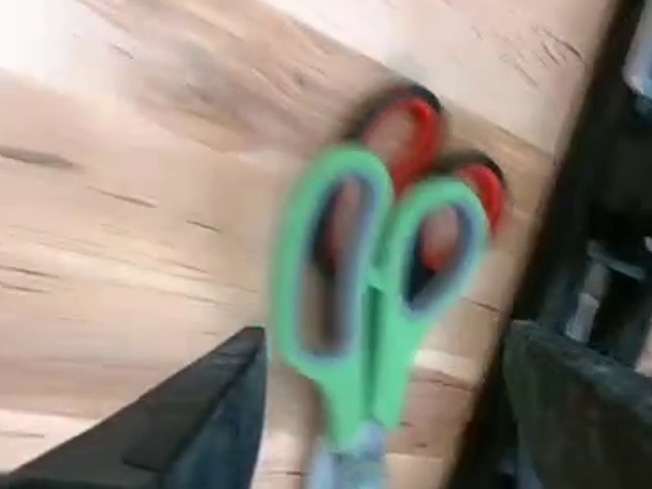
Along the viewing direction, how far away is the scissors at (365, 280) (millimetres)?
approx. 204 mm

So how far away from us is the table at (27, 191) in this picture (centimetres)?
approx. 15.6 cm

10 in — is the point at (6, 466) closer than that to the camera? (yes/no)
yes

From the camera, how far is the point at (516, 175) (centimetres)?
approx. 23.2 cm

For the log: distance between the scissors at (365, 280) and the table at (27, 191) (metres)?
approx. 0.110 m

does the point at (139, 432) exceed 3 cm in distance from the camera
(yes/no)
yes

